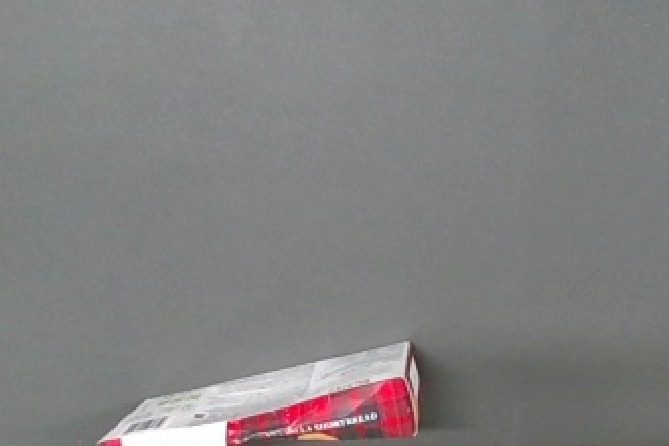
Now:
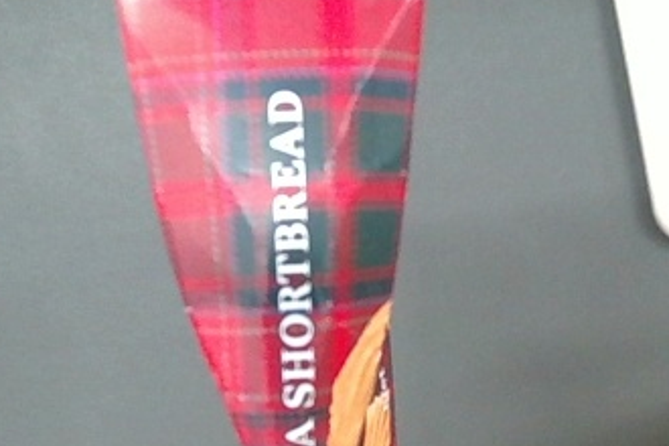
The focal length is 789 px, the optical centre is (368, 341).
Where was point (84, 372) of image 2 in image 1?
[236, 265]
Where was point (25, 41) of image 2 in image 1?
out of view
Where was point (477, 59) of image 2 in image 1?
out of view
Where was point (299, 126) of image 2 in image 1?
moved
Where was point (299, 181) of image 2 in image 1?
moved
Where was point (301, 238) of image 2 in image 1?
moved
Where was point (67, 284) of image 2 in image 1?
[238, 175]
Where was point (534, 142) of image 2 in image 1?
out of view
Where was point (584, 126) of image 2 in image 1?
out of view
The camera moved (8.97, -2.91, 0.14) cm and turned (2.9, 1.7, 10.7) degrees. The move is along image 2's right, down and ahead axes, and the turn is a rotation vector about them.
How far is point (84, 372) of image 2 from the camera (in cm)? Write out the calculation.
In image 1: (236, 265)
Lens distortion: small
With the camera's turn undone = (236, 265) rotated by (-2.9, -1.7, -10.7) degrees = (204, 333)
Shift in x = 204 - 84 = 120 px
Pixels from centre = 204 - 368 = -164 px
Depth = (focal length * move right - pixels from centre * move ahead) / shift = (789 * 8.97 - (-164) * 0.14) / 120 = (7077.33 - (-22.96)) / 120 = 7100.29 / 120 = 59.2 cm
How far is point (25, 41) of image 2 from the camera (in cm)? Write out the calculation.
In image 1: out of view, so can't triangulate
Depth ≈ 53.9 cm
